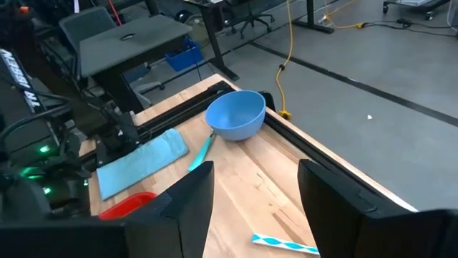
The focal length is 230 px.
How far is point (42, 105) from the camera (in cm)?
33.8
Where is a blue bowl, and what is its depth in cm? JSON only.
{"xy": [236, 112], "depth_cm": 63.3}
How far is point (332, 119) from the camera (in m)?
1.774
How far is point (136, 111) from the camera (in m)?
1.037
